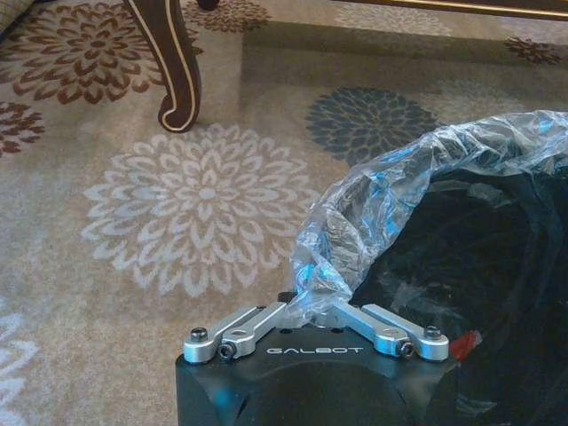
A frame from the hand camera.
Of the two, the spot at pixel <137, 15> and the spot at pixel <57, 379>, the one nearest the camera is the spot at pixel <57, 379>.
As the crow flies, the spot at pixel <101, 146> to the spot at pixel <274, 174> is 379 mm.
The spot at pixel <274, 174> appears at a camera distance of 753 mm.
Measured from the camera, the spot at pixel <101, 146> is 752 mm away.
